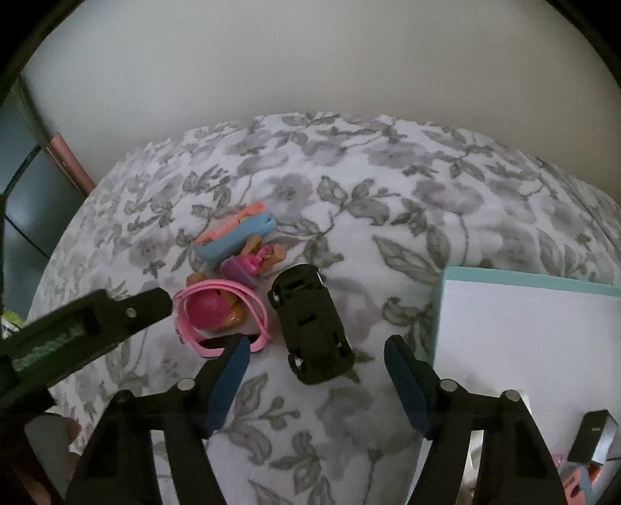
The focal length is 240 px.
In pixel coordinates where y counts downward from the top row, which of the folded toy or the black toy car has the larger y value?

the black toy car

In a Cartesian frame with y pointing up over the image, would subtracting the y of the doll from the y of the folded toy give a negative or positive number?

positive

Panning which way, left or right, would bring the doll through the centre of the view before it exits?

left

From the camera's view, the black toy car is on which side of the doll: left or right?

right

